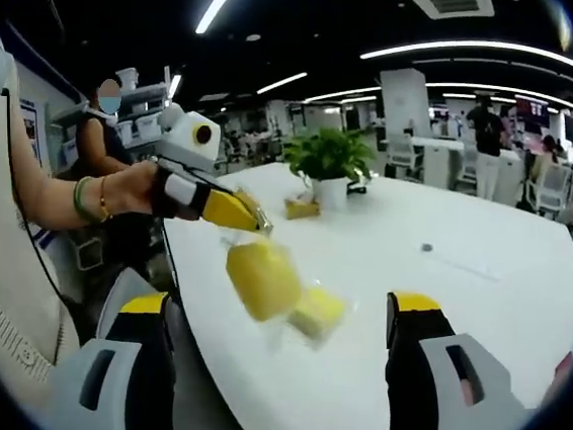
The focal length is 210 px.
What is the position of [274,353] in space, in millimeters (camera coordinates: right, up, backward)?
(-18, -239, -312)

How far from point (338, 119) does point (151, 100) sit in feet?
15.138

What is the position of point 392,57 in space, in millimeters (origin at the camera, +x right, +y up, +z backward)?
(2513, 3602, -3500)

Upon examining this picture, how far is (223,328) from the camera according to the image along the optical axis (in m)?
0.372

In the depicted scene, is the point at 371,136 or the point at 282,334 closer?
the point at 282,334

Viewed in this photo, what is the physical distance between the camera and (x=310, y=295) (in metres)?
0.388

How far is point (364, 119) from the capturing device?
16.645 feet

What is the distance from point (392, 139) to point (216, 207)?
3654 millimetres

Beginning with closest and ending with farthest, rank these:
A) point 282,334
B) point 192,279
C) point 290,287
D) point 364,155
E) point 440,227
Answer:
point 290,287
point 282,334
point 192,279
point 440,227
point 364,155

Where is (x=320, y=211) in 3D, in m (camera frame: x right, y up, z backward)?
(0.130, 0.011, -0.814)

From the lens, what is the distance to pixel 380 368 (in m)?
0.249

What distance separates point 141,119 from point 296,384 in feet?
8.237

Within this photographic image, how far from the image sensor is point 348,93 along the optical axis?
4.921 meters

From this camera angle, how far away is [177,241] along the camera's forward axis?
742mm

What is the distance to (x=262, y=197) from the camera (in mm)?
1100

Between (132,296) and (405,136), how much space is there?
361.9 centimetres

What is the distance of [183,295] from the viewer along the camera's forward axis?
0.461 metres

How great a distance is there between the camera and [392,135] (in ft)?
10.035

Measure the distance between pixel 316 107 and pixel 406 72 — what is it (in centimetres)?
270.6

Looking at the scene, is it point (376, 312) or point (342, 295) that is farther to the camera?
point (342, 295)

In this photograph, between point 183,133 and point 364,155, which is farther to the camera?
point 364,155

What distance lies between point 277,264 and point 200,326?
1.087 feet

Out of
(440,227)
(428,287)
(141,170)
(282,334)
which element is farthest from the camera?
(440,227)
